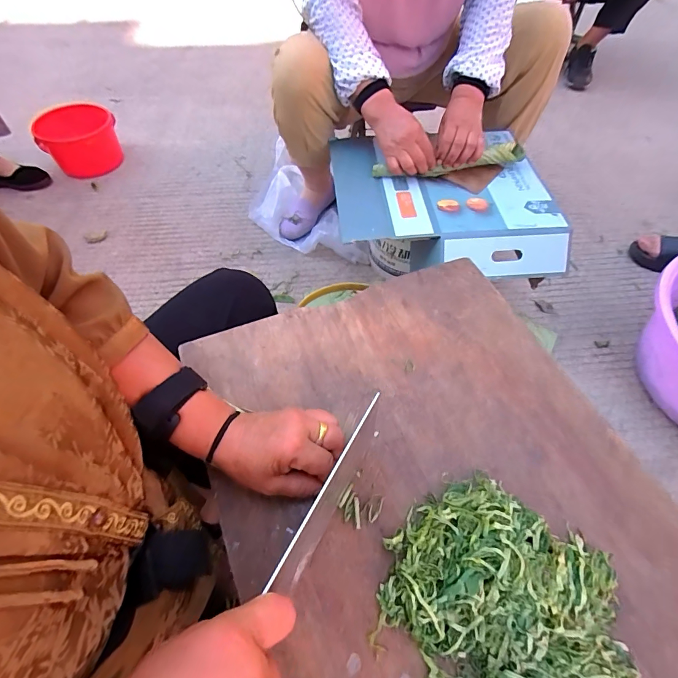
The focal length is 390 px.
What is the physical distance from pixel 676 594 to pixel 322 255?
900 mm

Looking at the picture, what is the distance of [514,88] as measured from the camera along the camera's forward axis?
34.21 inches

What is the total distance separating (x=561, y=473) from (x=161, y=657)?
35.8 cm

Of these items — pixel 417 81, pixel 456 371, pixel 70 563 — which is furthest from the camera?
pixel 417 81

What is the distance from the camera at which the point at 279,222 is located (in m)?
1.07

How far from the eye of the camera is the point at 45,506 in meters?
0.18

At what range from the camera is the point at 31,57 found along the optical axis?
1.58 metres

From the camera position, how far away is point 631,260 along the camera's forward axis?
41.66 inches

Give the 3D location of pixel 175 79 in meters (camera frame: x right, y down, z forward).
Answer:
(-0.648, -1.032, 1.536)

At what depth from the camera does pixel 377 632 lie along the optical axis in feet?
0.99

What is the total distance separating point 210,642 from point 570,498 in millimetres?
330

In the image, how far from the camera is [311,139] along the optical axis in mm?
873

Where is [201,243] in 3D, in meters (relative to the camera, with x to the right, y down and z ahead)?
(-0.381, -0.265, 1.073)

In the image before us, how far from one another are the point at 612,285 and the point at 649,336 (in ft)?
0.70

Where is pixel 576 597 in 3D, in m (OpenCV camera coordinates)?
(0.187, 0.204, 0.305)

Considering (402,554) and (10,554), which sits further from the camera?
(402,554)

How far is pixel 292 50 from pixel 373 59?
0.19 m

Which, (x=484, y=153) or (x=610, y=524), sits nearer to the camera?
(x=610, y=524)

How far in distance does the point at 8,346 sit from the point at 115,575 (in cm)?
15.6

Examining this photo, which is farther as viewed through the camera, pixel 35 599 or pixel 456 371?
pixel 456 371

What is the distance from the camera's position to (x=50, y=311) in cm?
22.2

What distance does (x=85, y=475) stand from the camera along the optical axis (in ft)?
0.69

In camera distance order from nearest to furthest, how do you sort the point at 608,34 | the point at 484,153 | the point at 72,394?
the point at 72,394 < the point at 484,153 < the point at 608,34
